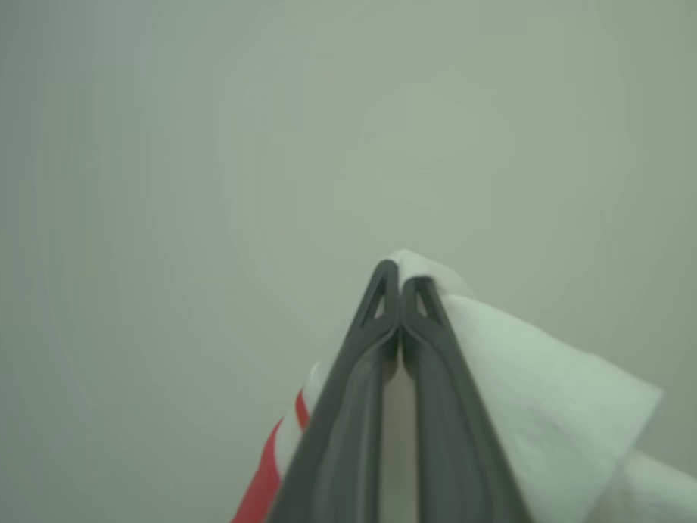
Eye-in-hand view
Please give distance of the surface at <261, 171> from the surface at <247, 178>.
0.018 m
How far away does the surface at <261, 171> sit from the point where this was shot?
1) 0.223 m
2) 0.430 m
2) 0.430 m
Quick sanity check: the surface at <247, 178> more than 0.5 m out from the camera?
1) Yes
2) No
2) No
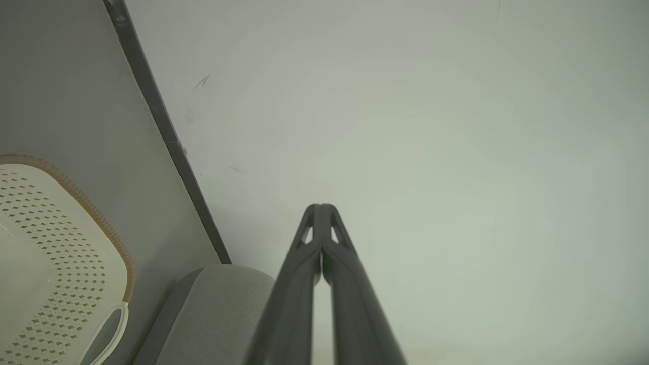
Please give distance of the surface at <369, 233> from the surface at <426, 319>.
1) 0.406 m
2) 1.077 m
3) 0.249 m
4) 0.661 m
4) 0.661 m
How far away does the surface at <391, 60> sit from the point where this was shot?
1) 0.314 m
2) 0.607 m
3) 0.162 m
2) 0.607 m
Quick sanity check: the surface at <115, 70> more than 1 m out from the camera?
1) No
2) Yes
1) No
